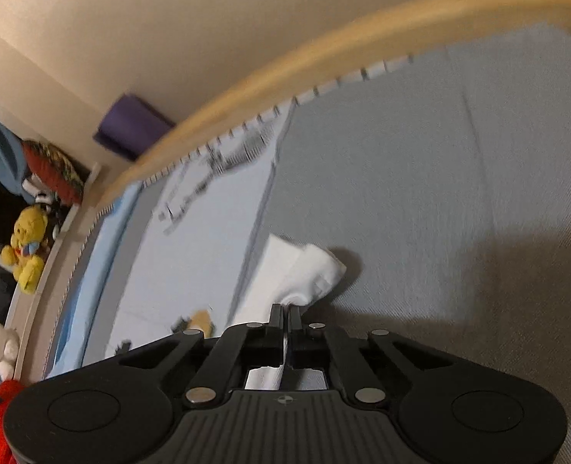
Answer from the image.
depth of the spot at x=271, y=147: 303 mm
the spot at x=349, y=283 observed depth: 162 mm
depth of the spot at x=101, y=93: 914 mm
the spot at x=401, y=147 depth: 185 mm
